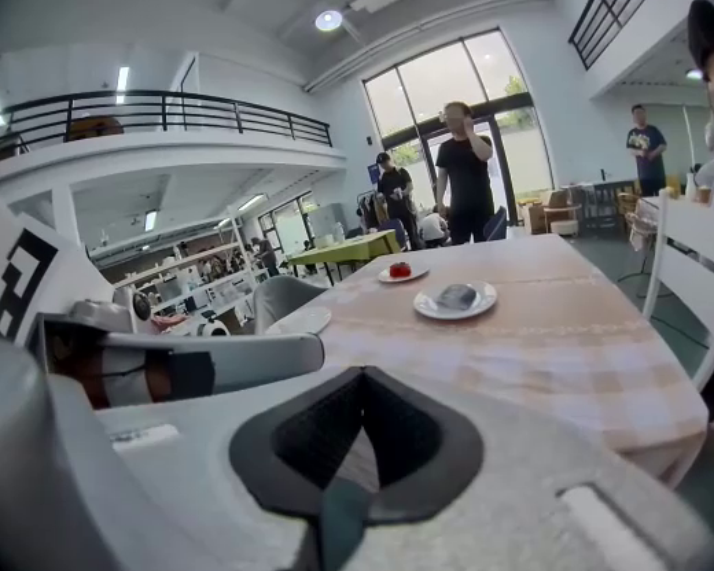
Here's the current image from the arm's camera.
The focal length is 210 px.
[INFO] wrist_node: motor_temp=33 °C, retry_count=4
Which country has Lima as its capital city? Peru
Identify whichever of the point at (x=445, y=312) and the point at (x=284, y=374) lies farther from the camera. the point at (x=445, y=312)
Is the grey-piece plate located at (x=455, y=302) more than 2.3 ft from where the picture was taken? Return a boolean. false
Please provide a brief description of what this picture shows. The picture shows a gripper in front of a table with a checked tablecloth and plates, in a large bright room where several people are standing.
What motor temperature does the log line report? 33 °C
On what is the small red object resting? The small red object is resting on a white plate.
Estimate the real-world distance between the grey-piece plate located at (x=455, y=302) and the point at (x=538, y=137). 15.7 ft
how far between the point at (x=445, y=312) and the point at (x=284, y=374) 1.0 ft
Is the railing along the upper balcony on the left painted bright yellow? No, the railing along the upper balcony on the left is black.
